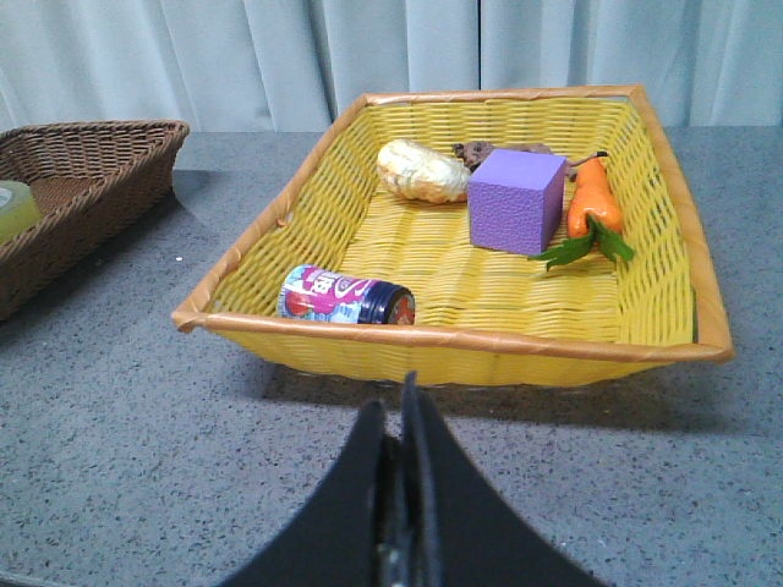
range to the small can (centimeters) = 37.1
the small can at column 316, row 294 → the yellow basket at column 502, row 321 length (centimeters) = 12.8
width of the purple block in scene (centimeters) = 7.5
